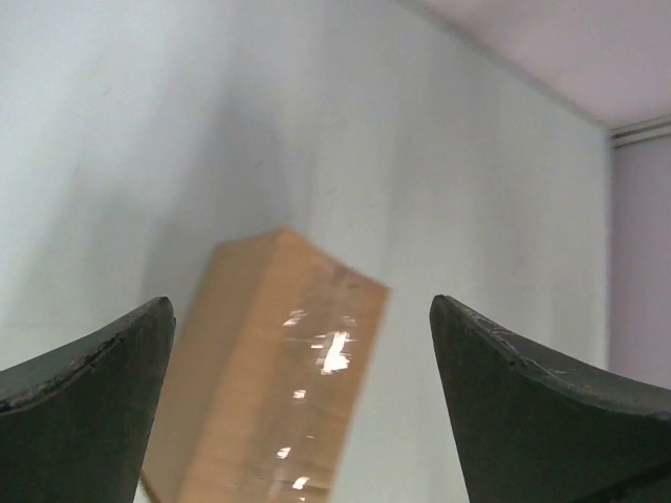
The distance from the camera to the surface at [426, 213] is 0.530 metres.
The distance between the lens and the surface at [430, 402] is 0.514 metres.
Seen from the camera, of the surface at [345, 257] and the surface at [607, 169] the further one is the surface at [607, 169].
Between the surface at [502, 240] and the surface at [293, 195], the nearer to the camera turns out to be the surface at [293, 195].
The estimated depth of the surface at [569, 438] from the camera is 0.073 metres.
